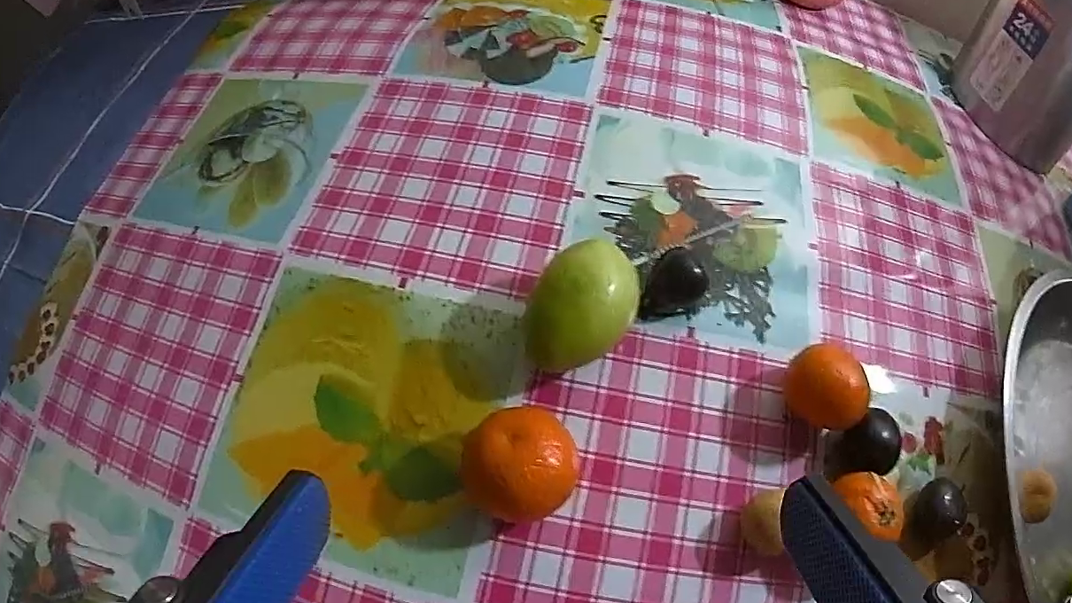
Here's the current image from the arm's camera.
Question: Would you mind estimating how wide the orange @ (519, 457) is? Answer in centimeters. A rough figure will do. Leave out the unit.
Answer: 4

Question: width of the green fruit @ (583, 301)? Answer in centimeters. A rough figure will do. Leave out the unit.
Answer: 5

